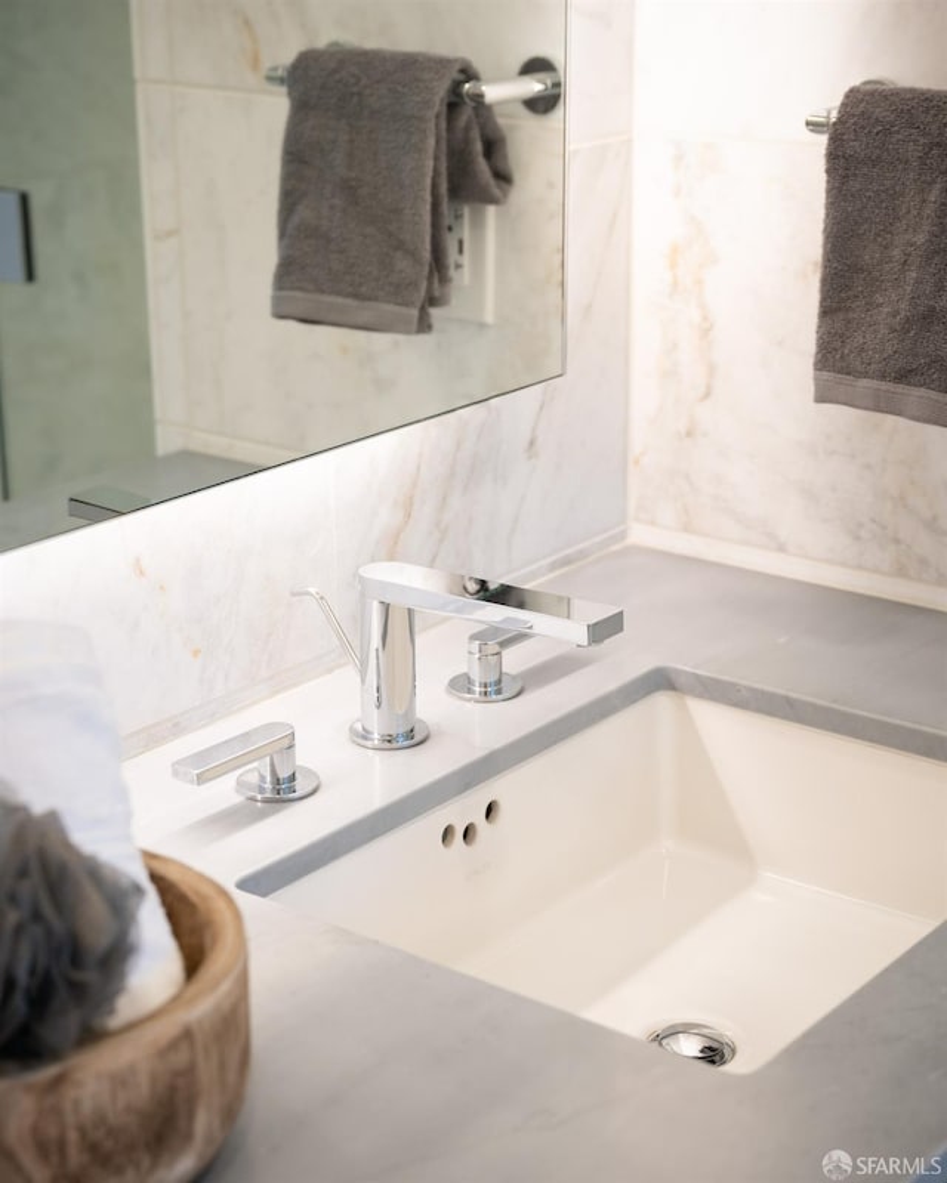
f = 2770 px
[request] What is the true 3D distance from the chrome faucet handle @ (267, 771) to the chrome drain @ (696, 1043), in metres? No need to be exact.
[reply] It's about 0.31m.
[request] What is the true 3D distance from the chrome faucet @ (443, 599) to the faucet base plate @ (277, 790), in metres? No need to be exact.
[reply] It's about 0.15m.
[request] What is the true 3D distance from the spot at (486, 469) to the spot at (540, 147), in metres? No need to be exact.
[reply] It's about 0.23m.
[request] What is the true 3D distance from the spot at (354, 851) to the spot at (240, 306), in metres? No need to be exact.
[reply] It's about 0.34m.
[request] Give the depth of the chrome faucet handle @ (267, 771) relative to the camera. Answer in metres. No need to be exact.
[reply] Roughly 1.69m.
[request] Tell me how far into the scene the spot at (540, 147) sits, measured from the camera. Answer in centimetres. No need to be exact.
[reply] The depth is 195cm.
